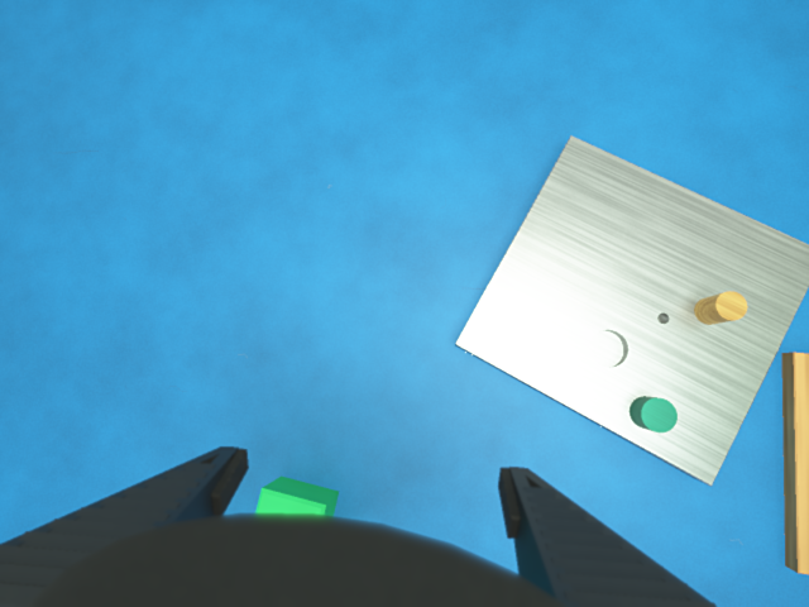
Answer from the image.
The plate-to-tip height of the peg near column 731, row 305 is 0.018 metres.
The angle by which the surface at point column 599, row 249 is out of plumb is 90°.
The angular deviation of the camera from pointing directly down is 10°.
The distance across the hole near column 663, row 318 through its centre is 0.005 metres.
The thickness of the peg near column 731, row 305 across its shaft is 0.012 metres.
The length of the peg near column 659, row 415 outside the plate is 0.014 metres.
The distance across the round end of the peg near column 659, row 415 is 0.014 metres.
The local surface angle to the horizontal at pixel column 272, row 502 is 1°.
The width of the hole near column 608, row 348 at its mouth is 0.017 metres.
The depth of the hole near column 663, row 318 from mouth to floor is 0.009 metres.
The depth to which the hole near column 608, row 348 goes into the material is 0.006 metres.
